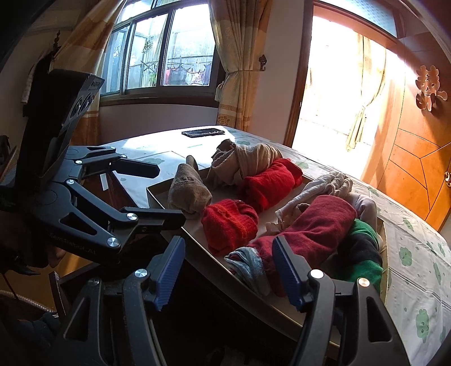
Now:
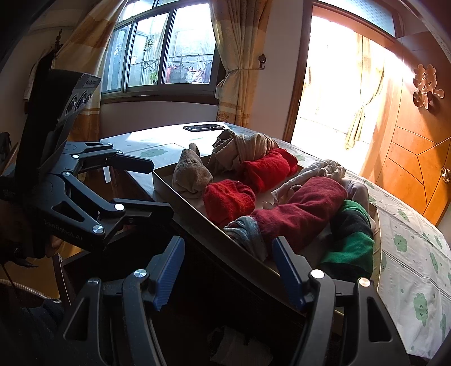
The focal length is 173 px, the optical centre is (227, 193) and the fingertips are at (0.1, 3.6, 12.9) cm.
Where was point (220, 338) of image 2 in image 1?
[220, 358]
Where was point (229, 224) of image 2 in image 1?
[230, 254]
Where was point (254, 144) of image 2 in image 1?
[257, 156]
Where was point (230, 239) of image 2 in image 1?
[230, 273]
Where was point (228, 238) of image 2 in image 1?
[228, 272]
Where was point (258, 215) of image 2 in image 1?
[263, 248]
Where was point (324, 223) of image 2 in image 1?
[333, 251]
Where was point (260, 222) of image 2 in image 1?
[265, 259]
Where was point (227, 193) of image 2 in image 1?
[227, 217]
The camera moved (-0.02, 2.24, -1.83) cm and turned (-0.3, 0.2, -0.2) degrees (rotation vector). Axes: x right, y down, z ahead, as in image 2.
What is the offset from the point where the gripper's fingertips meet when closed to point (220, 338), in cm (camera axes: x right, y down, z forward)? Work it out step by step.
Same point in image 1: (220, 358)
Lens distortion: too large to triangulate
Estimated depth ≈ 17.6 cm
Right of the camera ≈ -1.0 cm
Down from the camera ≈ 20.0 cm
From the fingertips = (right, down, depth) − fingertips = (-1.0, 20.0, 17.6) − (0.1, 3.6, 12.9) = (-1.1, 16.4, 4.7) cm
Between the fingers? no
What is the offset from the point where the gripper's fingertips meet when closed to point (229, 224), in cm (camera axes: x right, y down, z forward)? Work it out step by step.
Same point in image 1: (230, 254)
Lens distortion: too large to triangulate
Estimated depth ≈ 15.7 cm
Right of the camera = (x − centre x) × depth / focal length = (229 − 227) × 15.7 / 173 = 0.2 cm
Down from the camera = (y − centre y) × depth / focal length = (224 − 193) × 15.7 / 173 = 2.8 cm
From the fingertips = (right, down, depth) − fingertips = (0.2, 2.8, 15.7) − (0.1, 3.6, 12.9) = (0.1, -0.8, 2.8) cm
Between the fingers? no
